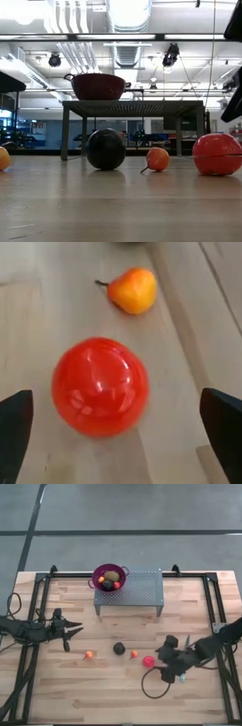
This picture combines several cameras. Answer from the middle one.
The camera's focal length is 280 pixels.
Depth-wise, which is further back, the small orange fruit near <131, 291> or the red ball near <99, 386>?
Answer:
small orange fruit
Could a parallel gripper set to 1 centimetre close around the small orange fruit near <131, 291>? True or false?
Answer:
false
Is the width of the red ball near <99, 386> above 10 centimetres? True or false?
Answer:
false
